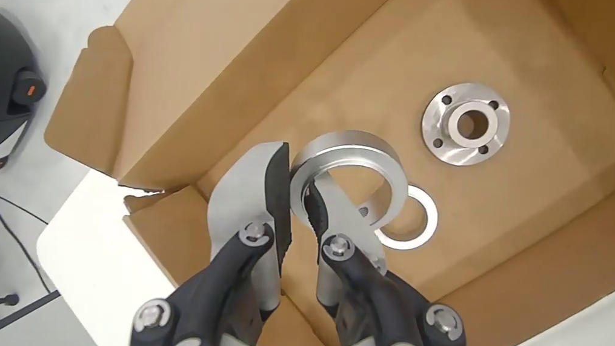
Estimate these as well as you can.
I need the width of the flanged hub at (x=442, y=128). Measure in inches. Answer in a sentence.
The real width of the flanged hub at (x=442, y=128) is roughly 2.2 inches.

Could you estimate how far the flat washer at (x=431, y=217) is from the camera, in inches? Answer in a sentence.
The flat washer at (x=431, y=217) is at a depth of 8.1 inches.

